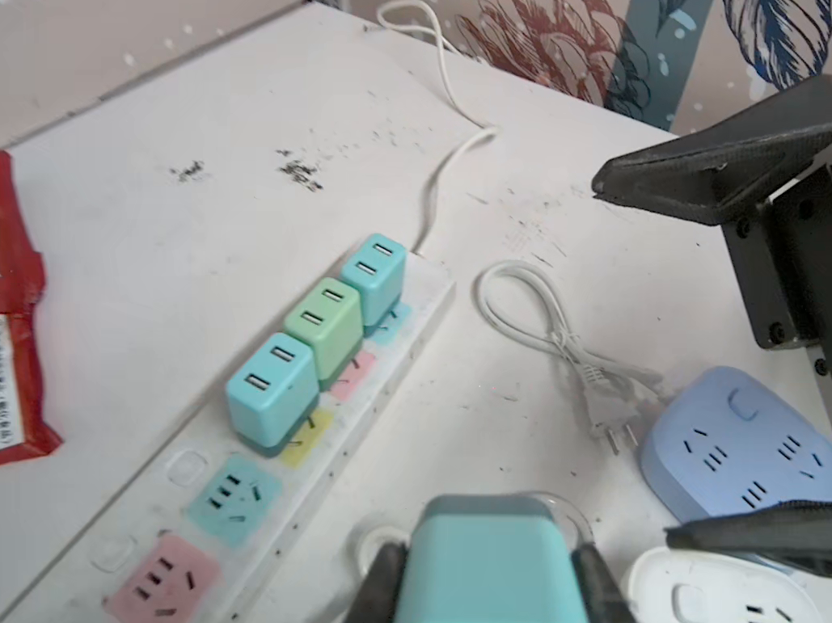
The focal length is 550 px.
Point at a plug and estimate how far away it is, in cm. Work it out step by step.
Location: (271, 393)
Edges: (242, 366), (305, 415)
Apparent size = sqrt((305 - 242)^2 + (415 - 366)^2) = 80 px
Physical size ≈ 4.1 cm
Distance = focal length * physical size / apparent size = 550 * 4.1 / 80 = 28.2 cm
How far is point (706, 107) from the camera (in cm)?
63.3
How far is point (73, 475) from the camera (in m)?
0.30
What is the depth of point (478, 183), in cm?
51.0
